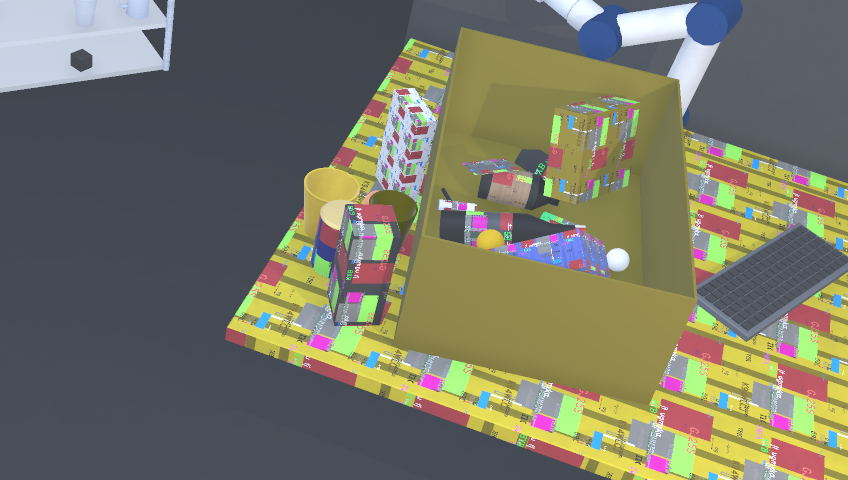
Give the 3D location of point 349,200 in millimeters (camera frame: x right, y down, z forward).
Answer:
(-118, -62, 1979)

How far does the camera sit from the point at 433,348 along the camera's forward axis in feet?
6.167

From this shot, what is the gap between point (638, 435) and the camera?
1.848 meters

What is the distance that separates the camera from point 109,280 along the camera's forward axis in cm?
309.6

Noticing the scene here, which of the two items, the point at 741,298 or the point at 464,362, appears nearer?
the point at 464,362

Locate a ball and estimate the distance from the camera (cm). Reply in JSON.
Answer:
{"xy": [618, 259], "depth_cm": 210.1}

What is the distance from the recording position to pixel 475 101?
2.302 m

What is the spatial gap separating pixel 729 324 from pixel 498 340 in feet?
1.479

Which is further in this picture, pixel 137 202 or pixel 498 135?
pixel 137 202

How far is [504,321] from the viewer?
1829mm

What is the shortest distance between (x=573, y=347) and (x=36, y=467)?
4.393 ft

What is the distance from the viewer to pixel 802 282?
2.187 m

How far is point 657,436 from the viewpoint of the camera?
1855mm

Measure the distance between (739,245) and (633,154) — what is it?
0.843ft

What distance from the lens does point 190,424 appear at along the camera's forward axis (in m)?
2.803

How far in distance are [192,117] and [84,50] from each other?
0.389 meters

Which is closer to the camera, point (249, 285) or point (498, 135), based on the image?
point (498, 135)

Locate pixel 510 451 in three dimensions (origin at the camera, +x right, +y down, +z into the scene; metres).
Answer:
(0.203, 0.496, 2.934)

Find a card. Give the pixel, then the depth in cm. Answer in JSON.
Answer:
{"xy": [490, 166], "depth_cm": 216.9}
